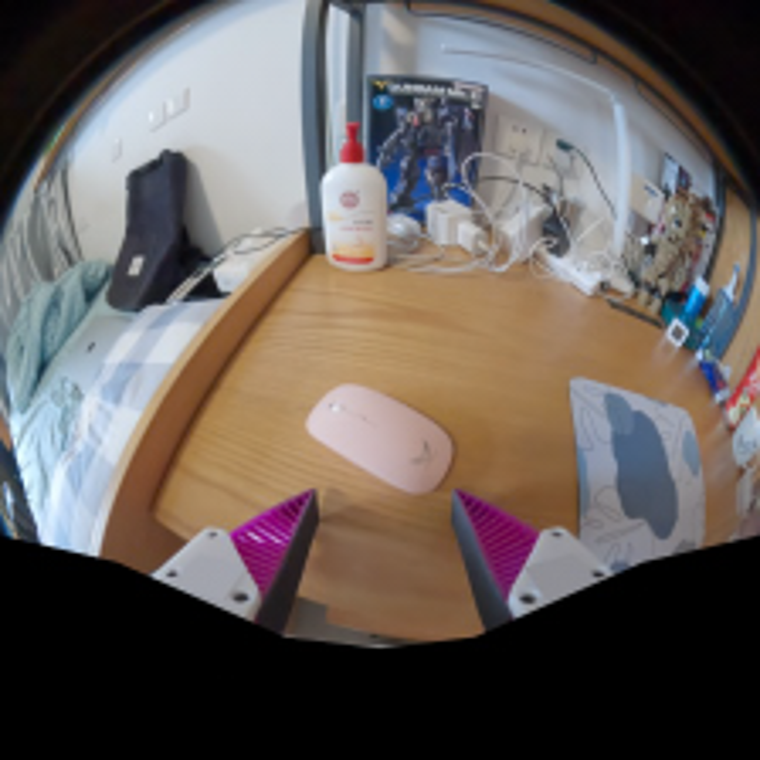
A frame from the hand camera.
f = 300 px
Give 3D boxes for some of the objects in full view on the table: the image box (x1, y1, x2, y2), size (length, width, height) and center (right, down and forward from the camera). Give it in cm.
pink computer mouse: [305, 383, 455, 495], [11.3, 5.7, 2.1], [-0.1, 4.4, 22.7] cm

